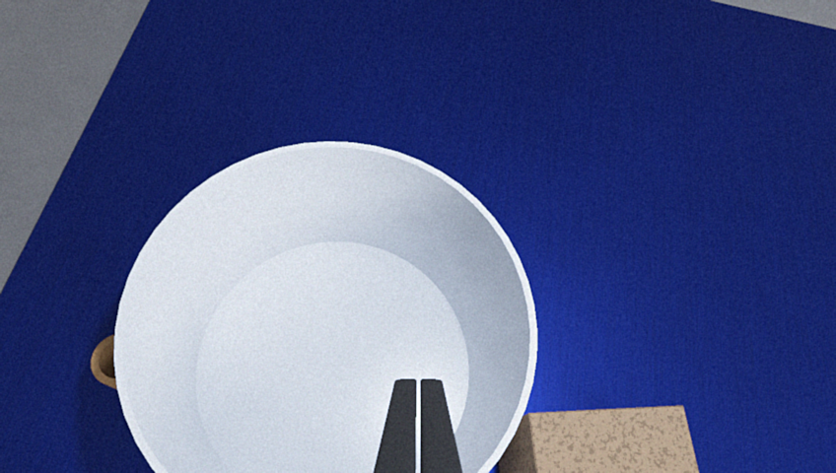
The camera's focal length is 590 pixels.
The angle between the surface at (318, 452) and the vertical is 90°.
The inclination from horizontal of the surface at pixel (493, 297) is 85°.
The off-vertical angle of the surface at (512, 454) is 0°.
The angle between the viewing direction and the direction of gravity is 25°.
